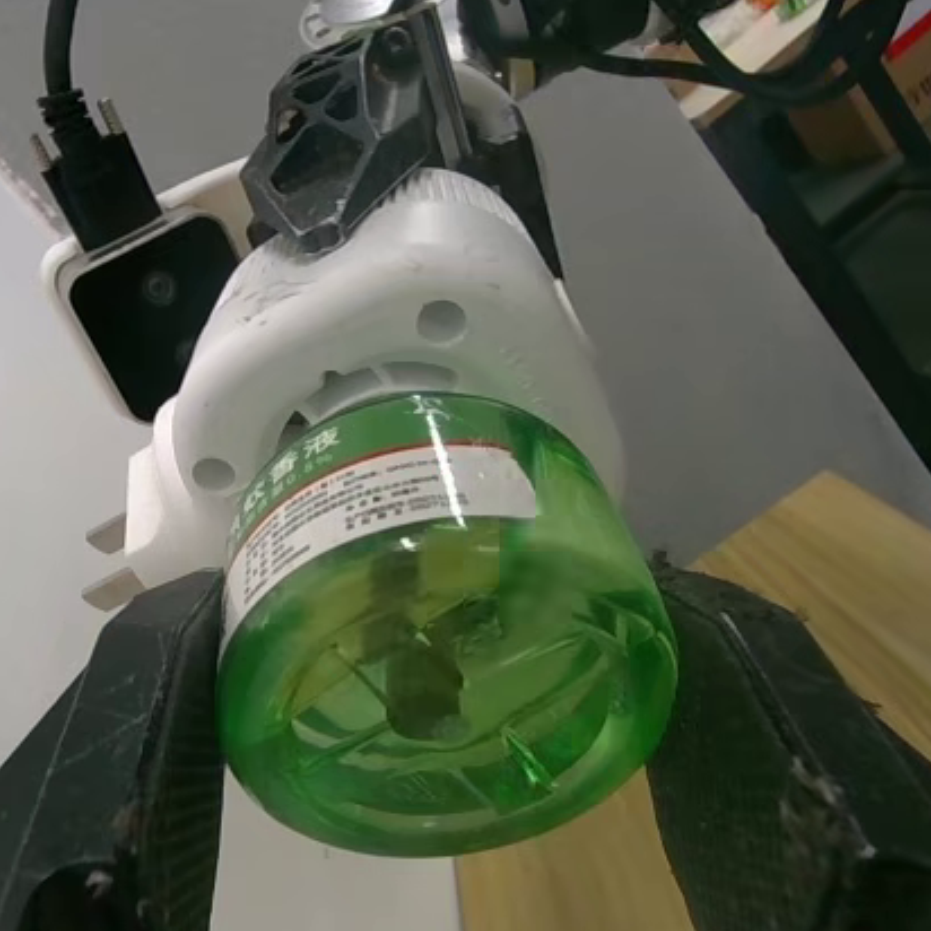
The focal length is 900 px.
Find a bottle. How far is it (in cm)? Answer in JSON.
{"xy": [448, 656], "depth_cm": 7.8}
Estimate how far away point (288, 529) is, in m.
0.081
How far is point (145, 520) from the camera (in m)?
0.126
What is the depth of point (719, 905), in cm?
7.4
